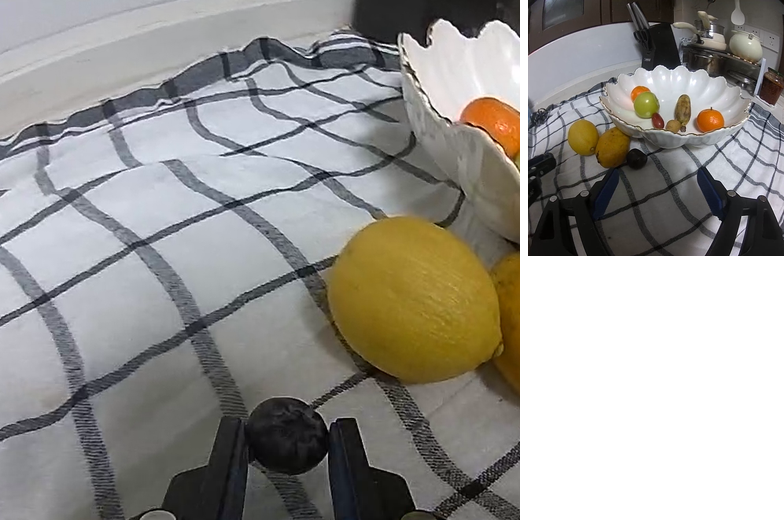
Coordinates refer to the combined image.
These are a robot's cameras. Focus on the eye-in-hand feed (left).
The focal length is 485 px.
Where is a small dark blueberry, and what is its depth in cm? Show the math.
Position in the image: (289, 445)
Opposite edges: (287, 397), (287, 474)
Apparent span = 474 - 397 = 77 px
Real span ≈ 2.0 cm
Depth = focal length * real span / apparent span = 485 * 2.0 / 77 = 12.6 cm
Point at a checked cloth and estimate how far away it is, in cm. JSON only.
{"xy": [104, 279], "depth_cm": 21.2}
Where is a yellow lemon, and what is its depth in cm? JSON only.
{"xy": [411, 299], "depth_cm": 14.9}
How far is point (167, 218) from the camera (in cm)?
24.0
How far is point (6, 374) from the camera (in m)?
0.177
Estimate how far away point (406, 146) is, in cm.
29.0
